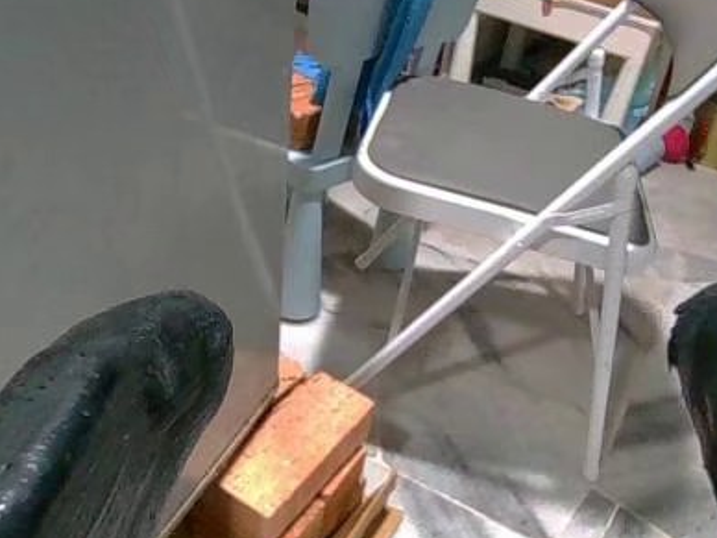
depth of pixel (x=420, y=8)
A rough figure will do.
Answer:
~1037 mm.
When you look at this picture and think about how far things are from the camera, which would you say is nearer, pixel (x=270, y=241) or pixel (x=444, y=440)?
Answer:
Pixel (x=270, y=241).
So how much further back is pixel (x=326, y=100) than pixel (x=87, y=405), then? A rough figure will do.
Answer:
~1022 mm.
